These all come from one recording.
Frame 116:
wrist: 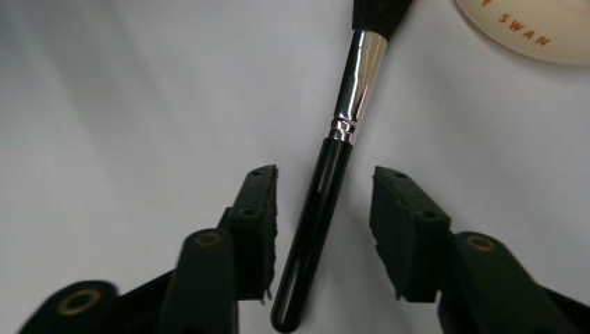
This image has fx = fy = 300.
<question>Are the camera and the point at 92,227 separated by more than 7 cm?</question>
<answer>yes</answer>
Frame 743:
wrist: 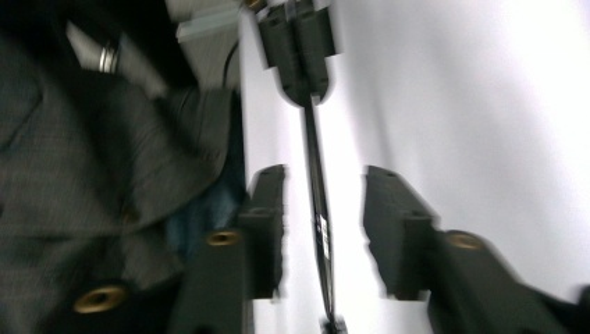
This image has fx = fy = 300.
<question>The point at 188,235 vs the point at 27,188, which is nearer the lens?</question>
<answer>the point at 27,188</answer>
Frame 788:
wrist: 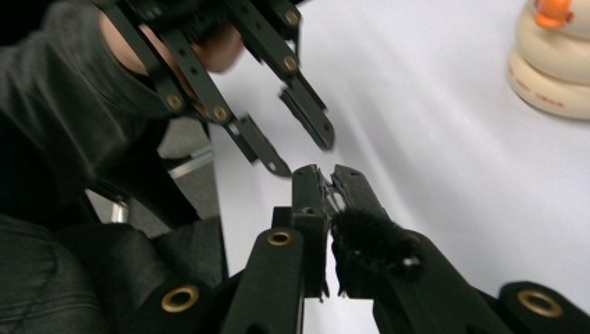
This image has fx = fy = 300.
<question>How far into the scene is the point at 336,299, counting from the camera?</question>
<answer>around 21.5 cm</answer>
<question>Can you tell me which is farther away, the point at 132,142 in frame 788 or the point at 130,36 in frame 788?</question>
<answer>the point at 132,142 in frame 788</answer>
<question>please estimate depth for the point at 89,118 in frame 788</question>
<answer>around 27.5 cm</answer>
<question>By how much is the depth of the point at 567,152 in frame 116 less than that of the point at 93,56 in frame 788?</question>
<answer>10.9 cm</answer>
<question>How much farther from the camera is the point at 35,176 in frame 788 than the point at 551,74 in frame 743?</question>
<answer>9.6 cm</answer>
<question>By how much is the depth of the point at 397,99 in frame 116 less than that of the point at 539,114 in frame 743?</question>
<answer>6.7 cm</answer>
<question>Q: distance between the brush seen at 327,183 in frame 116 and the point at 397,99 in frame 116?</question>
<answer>around 4.6 cm</answer>
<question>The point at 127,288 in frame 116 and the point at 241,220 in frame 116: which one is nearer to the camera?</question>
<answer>the point at 241,220 in frame 116</answer>
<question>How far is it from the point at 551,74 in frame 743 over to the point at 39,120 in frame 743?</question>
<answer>around 36.9 cm</answer>
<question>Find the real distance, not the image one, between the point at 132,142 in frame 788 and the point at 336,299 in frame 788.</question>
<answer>around 24.0 cm</answer>
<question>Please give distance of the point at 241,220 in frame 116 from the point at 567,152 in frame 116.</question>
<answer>around 12.4 cm</answer>
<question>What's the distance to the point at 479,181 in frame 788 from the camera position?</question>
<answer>around 22.0 cm</answer>
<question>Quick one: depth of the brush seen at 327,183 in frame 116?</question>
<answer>around 11.5 cm</answer>
